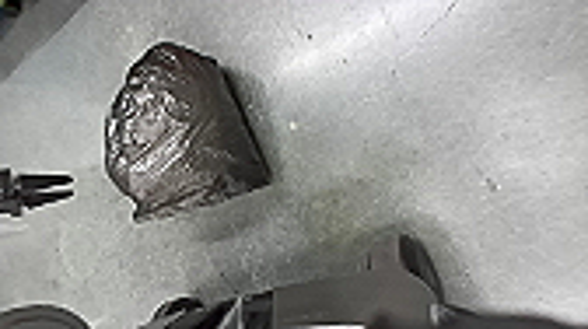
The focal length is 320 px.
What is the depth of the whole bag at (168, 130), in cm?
58.3
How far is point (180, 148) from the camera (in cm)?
56.4
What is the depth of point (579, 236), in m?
0.45
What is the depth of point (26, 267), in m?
1.33
